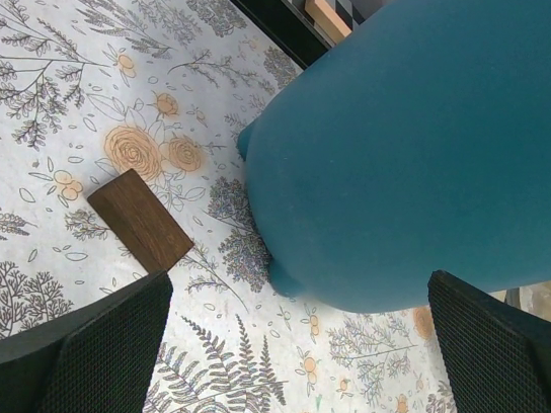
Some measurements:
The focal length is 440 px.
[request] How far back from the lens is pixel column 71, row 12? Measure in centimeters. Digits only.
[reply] 29.3
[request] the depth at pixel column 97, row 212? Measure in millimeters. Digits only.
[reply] 252
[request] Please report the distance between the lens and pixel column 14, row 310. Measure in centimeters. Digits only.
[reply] 20.6
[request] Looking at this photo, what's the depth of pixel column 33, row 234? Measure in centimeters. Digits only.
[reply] 22.4
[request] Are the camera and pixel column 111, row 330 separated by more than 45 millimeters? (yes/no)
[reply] Yes
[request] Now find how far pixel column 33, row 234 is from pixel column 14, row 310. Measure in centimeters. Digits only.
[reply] 3.8
